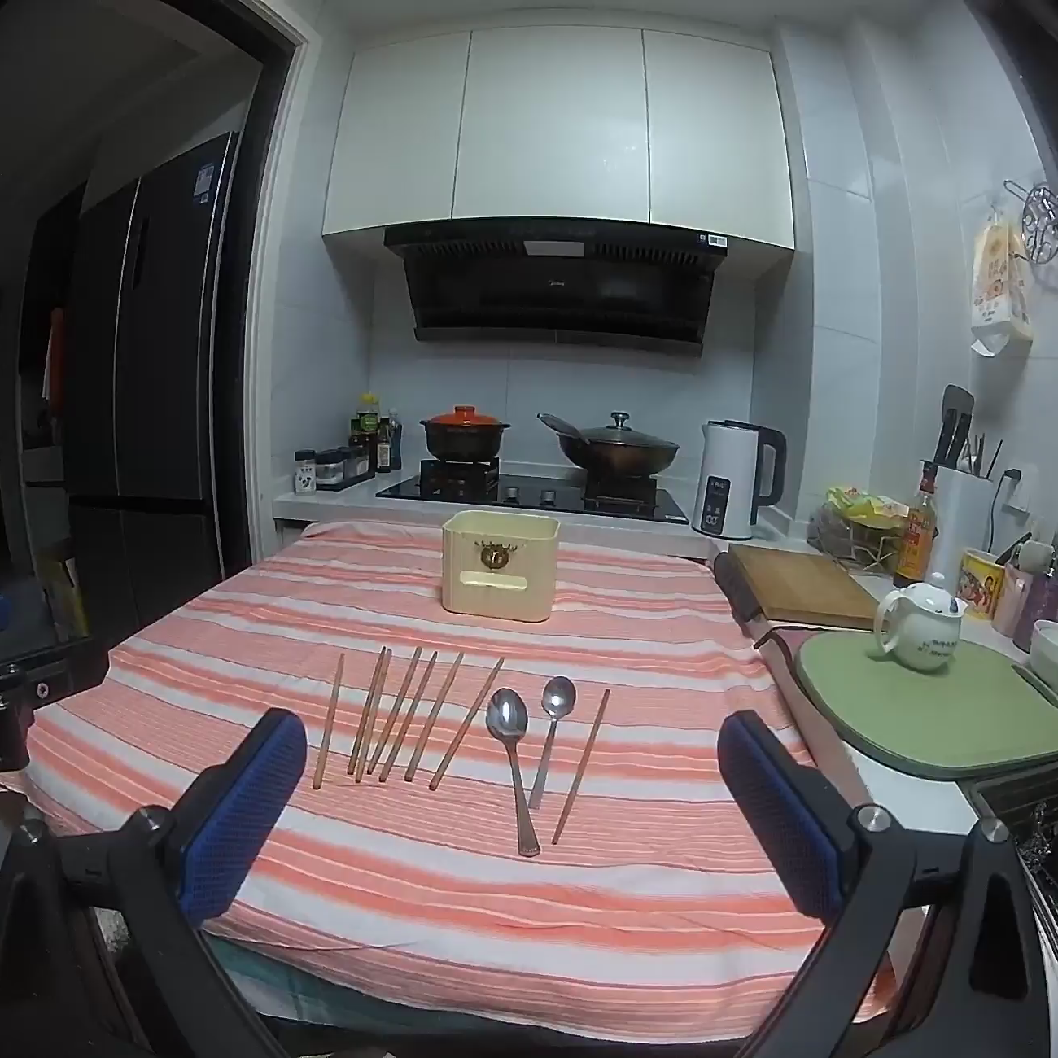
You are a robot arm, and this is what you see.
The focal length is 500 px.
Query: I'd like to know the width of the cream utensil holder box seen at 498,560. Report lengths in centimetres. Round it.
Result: 16 cm
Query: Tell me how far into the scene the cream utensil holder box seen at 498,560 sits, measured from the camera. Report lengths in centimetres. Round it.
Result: 69 cm
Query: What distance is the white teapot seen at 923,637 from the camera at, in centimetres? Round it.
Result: 41 cm
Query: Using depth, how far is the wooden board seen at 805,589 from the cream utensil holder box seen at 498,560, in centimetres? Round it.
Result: 46 cm
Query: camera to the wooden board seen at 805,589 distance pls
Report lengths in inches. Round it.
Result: 26 in
